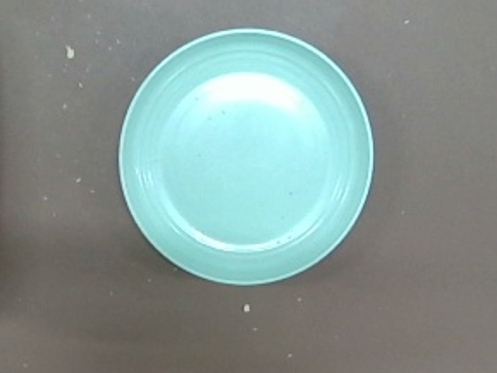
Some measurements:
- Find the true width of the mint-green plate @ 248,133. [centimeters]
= 19.8
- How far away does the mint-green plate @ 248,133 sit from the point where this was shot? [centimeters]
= 53.6
